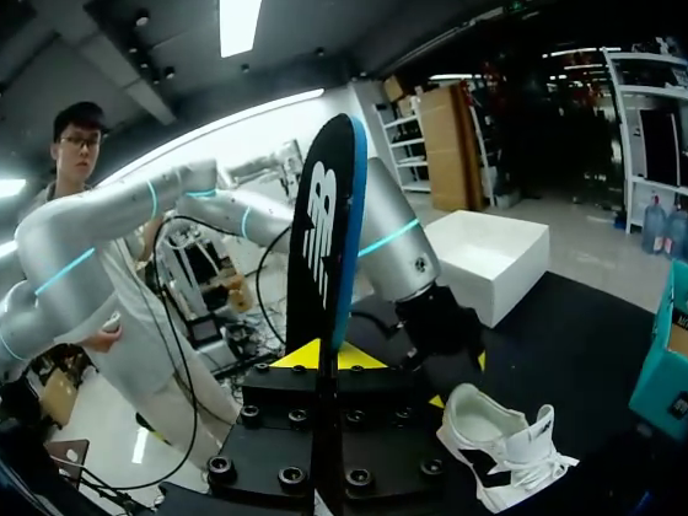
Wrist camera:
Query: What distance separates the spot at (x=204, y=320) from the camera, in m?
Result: 1.69
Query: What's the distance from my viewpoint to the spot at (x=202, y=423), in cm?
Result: 84
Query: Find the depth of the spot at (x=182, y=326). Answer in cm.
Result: 186
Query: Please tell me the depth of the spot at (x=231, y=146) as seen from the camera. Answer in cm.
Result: 413
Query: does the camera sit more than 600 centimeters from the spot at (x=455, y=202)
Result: Nope
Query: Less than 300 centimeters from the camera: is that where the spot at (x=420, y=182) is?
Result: Nope
